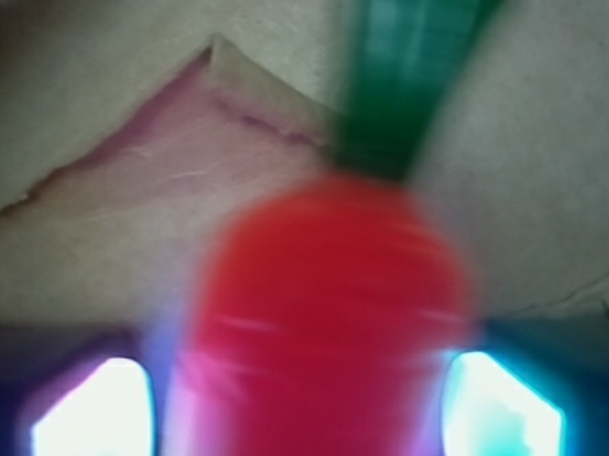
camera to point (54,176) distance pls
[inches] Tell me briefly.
Depth: 2.9 inches.
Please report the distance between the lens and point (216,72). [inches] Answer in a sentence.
The depth is 2.9 inches.
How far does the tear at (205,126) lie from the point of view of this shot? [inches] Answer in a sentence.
I'd estimate 2.9 inches.
